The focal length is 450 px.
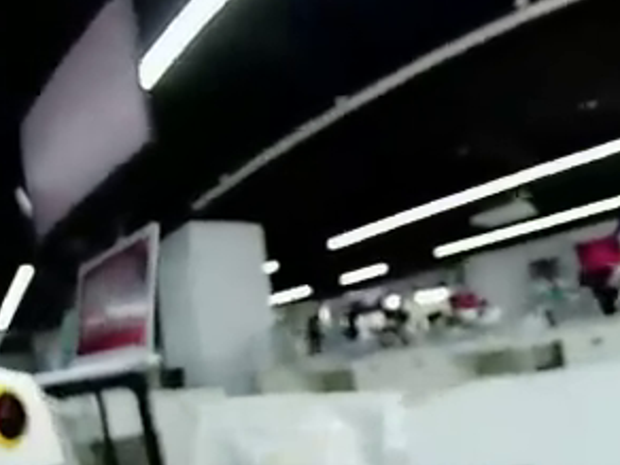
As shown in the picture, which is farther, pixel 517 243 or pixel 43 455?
pixel 517 243

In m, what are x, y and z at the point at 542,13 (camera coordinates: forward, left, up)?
(2.235, -1.375, 1.372)

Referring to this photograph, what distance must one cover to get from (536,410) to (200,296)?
4.102 metres

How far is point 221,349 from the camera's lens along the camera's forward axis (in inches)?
169.75

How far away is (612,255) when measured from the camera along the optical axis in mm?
4023

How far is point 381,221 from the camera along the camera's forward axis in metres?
5.098

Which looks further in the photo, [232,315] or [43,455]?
[232,315]

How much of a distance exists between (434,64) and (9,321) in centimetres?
517.3

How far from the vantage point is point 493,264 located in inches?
198.69

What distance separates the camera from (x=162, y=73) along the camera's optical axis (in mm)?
2416

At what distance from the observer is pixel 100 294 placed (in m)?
0.893

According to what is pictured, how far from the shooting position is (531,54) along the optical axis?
286.6cm

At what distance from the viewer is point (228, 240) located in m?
4.766

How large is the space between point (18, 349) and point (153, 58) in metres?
4.007

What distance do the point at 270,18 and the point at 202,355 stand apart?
313.7cm

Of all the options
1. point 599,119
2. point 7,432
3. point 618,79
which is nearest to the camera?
point 7,432

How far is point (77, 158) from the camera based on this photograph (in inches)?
33.52

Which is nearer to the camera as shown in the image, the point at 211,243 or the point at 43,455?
the point at 43,455

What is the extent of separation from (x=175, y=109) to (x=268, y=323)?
2385 millimetres

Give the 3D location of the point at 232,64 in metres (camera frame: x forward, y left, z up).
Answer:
(2.967, 0.529, 1.182)

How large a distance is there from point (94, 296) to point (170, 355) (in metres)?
3.979

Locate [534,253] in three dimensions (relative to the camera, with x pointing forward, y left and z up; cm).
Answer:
(478.0, -259.2, -17.8)

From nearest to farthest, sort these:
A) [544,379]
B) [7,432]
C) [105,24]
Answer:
1. [7,432]
2. [105,24]
3. [544,379]
